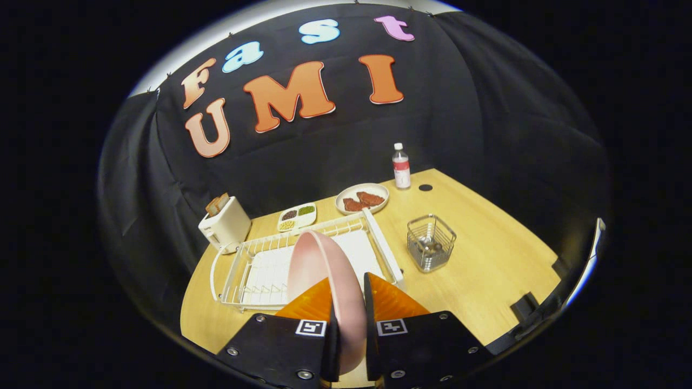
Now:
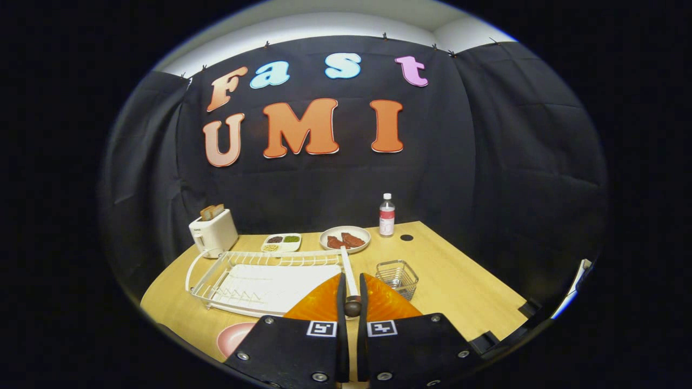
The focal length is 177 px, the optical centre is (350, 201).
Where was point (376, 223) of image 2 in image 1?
[391, 176]
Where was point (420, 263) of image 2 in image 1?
[448, 216]
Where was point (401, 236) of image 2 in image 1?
[419, 187]
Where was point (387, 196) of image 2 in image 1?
[398, 147]
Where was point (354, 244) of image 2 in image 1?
[373, 202]
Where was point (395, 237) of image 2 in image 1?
[413, 188]
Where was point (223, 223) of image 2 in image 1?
[232, 213]
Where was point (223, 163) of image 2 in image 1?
[216, 152]
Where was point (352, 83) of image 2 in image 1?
[334, 45]
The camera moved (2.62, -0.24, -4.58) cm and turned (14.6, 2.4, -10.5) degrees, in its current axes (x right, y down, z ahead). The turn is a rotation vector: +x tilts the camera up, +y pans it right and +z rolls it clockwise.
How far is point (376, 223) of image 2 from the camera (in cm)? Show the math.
In image 1: (391, 176)
Lens distortion: small
Without the rotation = (391, 176) rotated by (-14.6, -2.4, 10.5) degrees = (383, 228)
Parallax in x = 383 − 376 = 7 px, too small to triangulate
Depth ≈ 83.3 cm
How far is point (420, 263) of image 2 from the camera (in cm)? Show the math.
In image 1: (448, 216)
Lens distortion: too large to triangulate
Depth ≈ 46.5 cm
